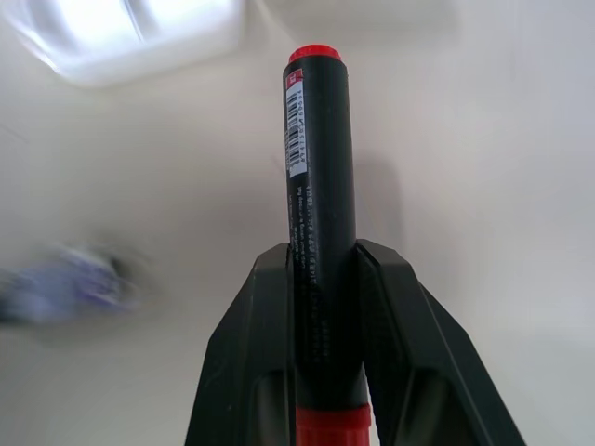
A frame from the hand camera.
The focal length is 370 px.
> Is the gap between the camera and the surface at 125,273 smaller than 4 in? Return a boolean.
False
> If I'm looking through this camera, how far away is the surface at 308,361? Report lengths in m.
Approximately 0.081 m.
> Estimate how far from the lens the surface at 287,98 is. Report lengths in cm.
Approximately 9.6 cm.
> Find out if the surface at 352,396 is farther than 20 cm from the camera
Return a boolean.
False
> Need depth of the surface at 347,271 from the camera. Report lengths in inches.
Approximately 3.4 in.
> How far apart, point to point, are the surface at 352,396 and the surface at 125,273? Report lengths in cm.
Approximately 8.8 cm.
